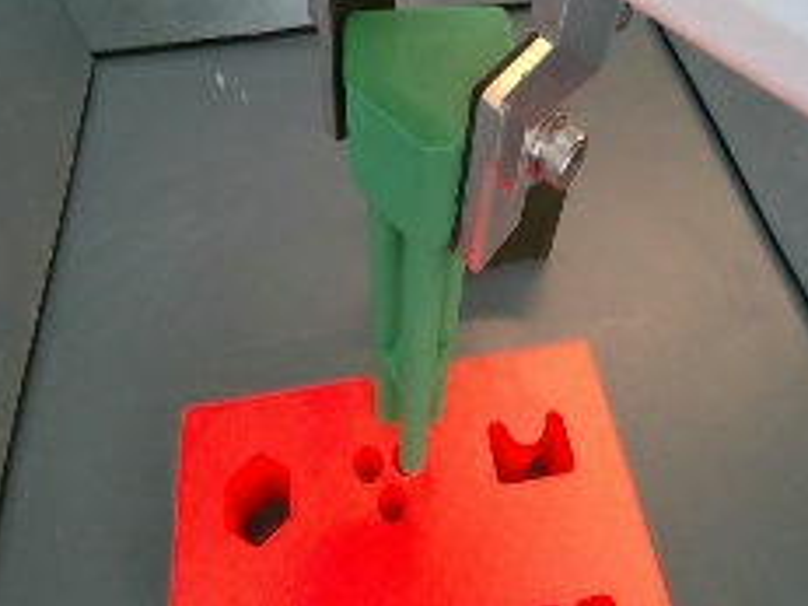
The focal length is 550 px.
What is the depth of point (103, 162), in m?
0.45
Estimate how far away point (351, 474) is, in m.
0.28
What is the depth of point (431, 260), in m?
0.15
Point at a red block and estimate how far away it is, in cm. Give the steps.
Location: (522, 562)
Opposite edges: (176, 532), (645, 532)
Span in pixels = 645 - 176 = 469 px
Real span ≈ 22.8 cm
Depth = focal length × real span / span in pixels = 550 × 22.8 / 469 = 26.7 cm
